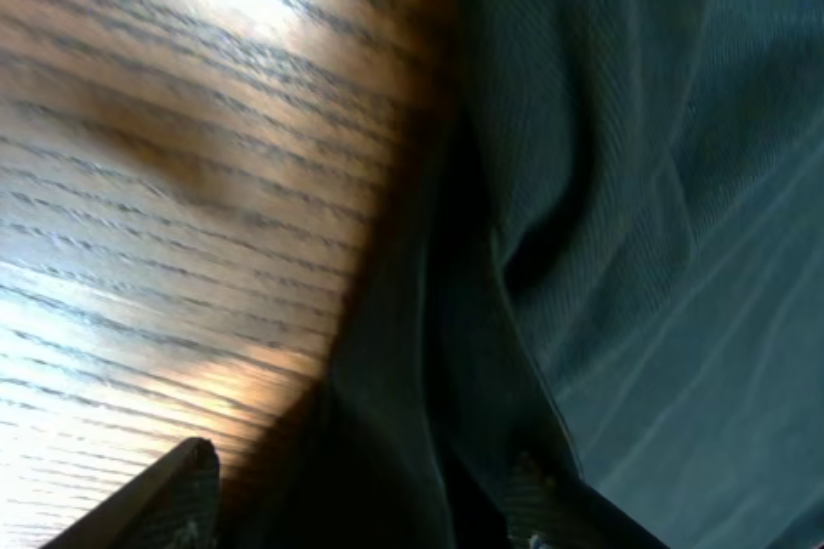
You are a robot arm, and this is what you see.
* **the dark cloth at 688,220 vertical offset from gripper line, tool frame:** 1.6 centimetres up
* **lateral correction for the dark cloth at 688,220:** 8.8 centimetres right
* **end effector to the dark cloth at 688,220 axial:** 7.4 centimetres
